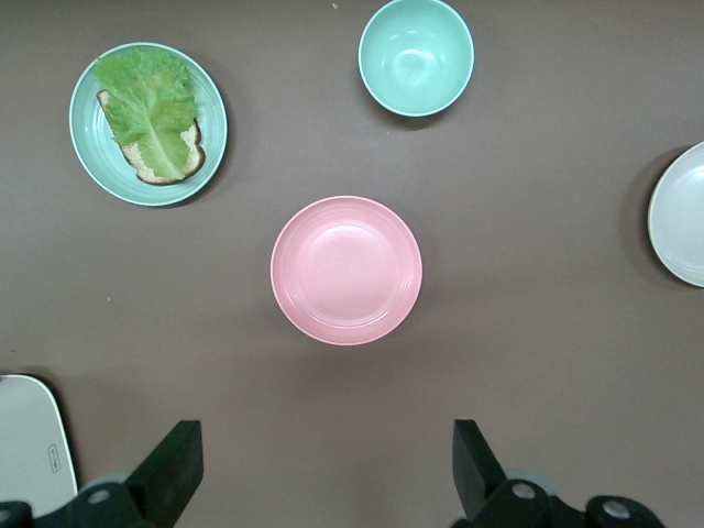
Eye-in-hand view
From the end effector fingertips to the pink plate at pixel column 345, row 259 it is 420 mm.
